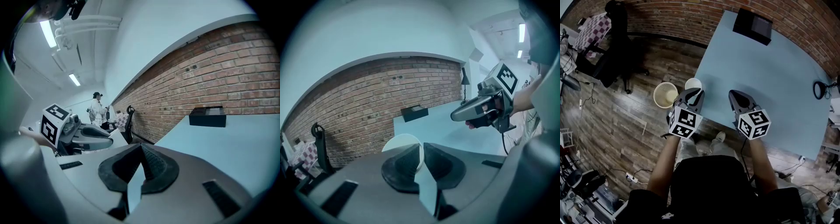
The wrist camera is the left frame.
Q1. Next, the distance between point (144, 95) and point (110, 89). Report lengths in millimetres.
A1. The distance is about 2076 millimetres.

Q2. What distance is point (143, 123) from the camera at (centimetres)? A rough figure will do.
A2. Maybe 145 centimetres.

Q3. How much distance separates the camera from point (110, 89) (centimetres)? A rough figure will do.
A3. It's 258 centimetres away.

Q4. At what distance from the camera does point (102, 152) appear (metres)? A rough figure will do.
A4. Around 0.06 metres.

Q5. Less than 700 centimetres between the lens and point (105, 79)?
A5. Yes.

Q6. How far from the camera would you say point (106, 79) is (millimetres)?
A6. Approximately 2825 millimetres.

